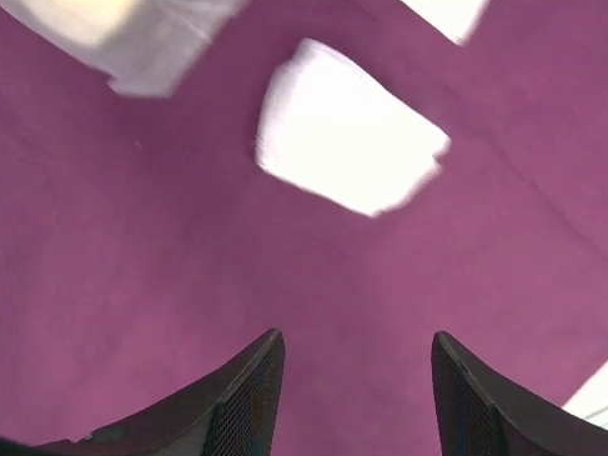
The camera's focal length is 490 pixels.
> In this image, is the translucent packet at <140, 28> less than 4 inches from the tips of the fingers?
No.
> fingertips—the cloth at <336, 136> distance?
Around 3.9 inches.
